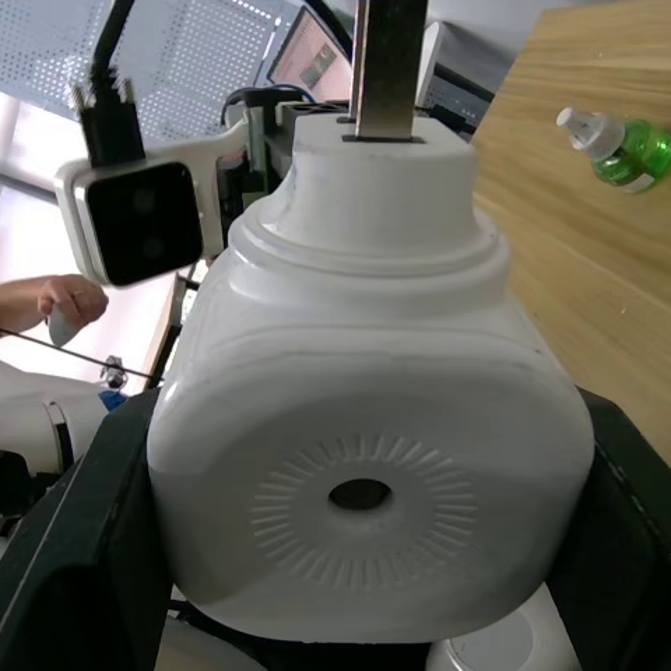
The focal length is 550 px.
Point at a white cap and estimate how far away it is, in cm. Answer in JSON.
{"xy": [596, 133], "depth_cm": 36.9}
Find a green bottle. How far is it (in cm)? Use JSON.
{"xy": [632, 153], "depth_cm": 37.4}
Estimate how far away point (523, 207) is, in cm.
51.0
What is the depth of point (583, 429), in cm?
6.5
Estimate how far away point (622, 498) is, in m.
0.063
